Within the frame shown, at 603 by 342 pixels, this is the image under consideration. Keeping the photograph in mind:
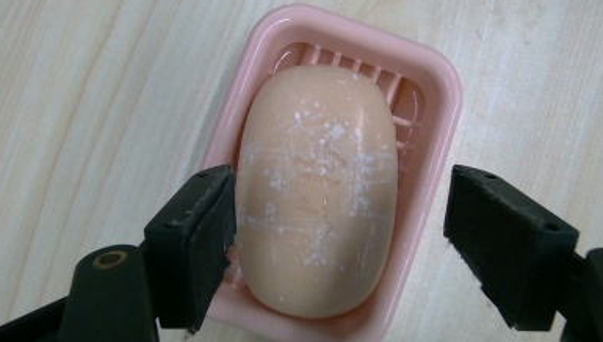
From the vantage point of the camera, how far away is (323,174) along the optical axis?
11.4 cm

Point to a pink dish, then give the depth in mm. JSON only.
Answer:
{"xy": [436, 96], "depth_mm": 134}

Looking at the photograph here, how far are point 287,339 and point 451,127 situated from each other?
0.333 ft

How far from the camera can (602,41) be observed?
0.158 meters

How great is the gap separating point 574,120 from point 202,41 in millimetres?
181

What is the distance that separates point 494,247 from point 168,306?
73mm

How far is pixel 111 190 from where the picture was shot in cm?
16.0

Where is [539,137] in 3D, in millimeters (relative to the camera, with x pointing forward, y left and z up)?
(158, -114, 16)

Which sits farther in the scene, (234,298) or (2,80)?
(2,80)

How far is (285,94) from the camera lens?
11.8 cm

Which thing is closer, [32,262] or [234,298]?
[234,298]

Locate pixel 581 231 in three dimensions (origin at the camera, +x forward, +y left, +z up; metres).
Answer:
(0.156, -0.133, -0.029)

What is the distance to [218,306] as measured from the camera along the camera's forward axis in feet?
0.413

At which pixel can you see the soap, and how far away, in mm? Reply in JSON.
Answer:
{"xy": [320, 190], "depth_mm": 114}

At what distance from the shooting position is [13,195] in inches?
6.33

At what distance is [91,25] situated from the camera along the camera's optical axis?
0.162 m

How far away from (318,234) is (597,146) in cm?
14.7

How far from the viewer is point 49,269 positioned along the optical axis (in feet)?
0.523
